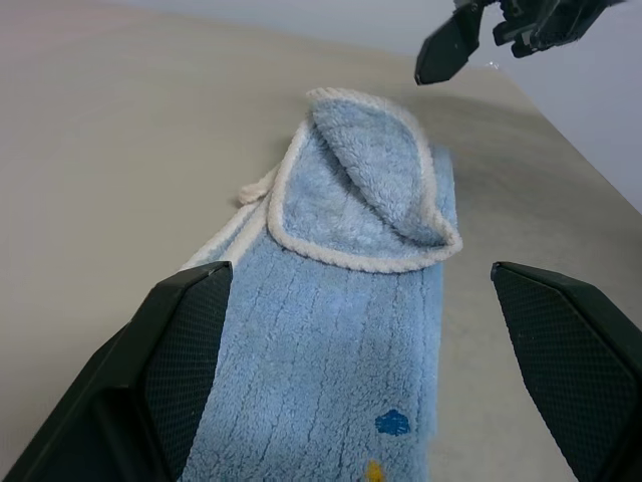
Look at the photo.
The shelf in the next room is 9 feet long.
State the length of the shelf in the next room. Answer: The shelf in the next room is 9 feet long.
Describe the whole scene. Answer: A fluffy light blue towel with cream trim lies on a plain beige surface, with its far end folded over. Two dark gripper fingers reach in from the lower left and lower right, and another dark mechanical part shows at the top right.
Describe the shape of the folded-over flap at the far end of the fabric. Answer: It is a roughly triangular flap with rounded corners.
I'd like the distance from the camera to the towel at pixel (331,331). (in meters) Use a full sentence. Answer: The distance between the lens and the towel at pixel (331,331) is 0.170 meters.
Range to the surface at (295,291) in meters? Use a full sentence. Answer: Along the camera's viewing axis, the surface at (295,291) is 0.185 meters out.
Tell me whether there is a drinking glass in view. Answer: No, there isn't one.
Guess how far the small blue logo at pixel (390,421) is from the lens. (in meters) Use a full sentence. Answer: The distance from the camera to the small blue logo at pixel (390,421) is 0.141 meters.
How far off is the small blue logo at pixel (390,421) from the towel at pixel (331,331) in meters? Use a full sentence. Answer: The direct distance between the towel at pixel (331,331) and the small blue logo at pixel (390,421) works out to 0.044 meters.
